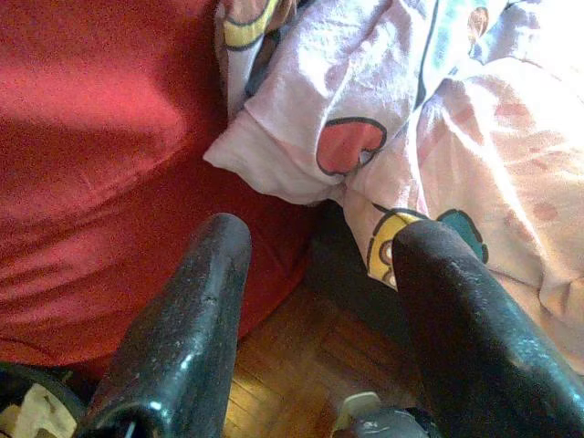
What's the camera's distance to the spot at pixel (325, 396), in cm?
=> The depth is 60.1 cm.
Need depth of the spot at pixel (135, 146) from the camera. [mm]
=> 228 mm from the camera.
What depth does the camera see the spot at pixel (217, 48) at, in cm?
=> It's about 24.4 cm away.
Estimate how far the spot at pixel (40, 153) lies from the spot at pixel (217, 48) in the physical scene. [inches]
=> About 5.0 in.
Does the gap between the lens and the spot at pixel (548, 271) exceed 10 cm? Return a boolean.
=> true
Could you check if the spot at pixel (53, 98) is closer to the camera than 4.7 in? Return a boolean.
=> false
